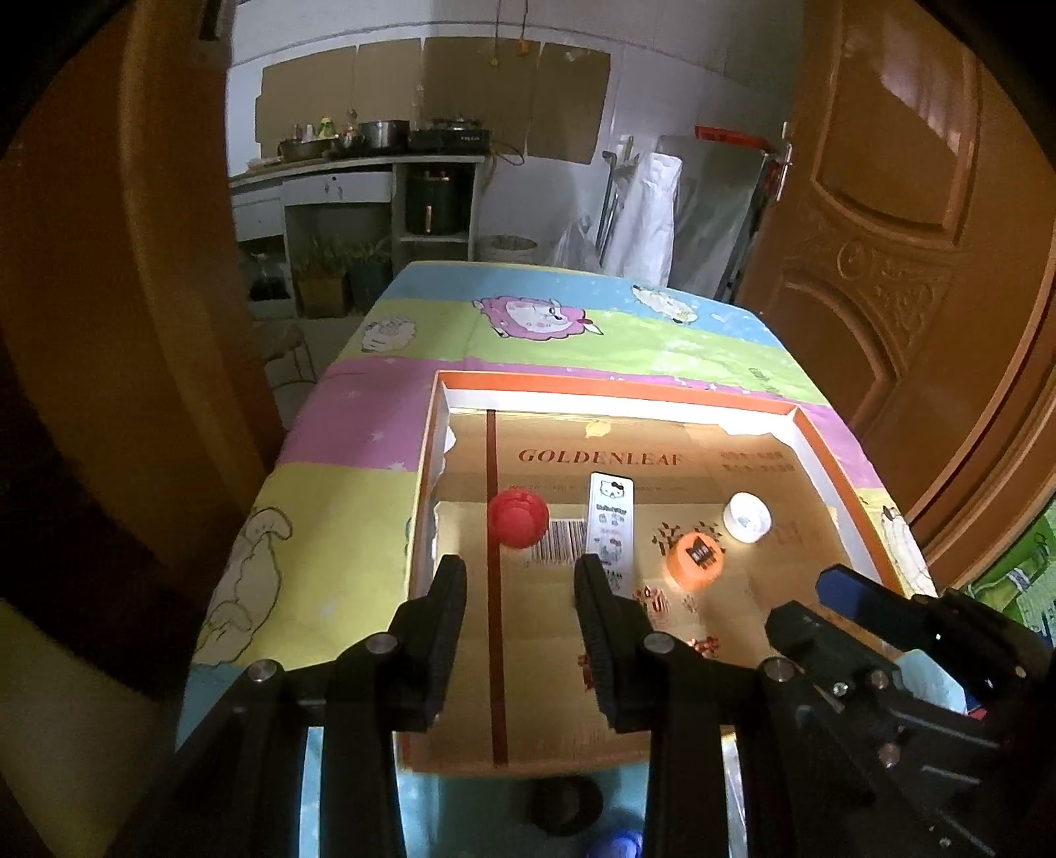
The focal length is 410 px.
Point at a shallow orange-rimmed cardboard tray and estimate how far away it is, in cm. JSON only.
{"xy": [522, 707], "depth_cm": 15.1}
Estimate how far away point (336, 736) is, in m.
0.049
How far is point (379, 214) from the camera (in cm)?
142.1
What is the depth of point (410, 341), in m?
0.345
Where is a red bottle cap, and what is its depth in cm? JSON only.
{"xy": [519, 517], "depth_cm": 20.1}
